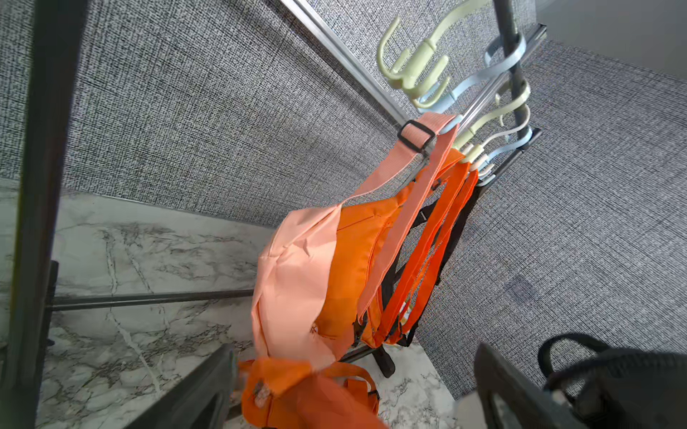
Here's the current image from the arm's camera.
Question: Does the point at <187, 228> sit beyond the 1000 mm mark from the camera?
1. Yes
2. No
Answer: 2

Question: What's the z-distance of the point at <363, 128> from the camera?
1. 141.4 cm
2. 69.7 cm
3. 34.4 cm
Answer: 2

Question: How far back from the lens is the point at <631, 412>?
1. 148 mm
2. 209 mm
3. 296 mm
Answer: 1

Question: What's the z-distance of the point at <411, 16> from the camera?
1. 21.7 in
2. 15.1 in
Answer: 1

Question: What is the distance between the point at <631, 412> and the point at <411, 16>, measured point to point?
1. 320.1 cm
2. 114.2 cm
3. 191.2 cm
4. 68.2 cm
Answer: 4

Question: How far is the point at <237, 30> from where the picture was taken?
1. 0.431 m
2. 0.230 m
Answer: 1

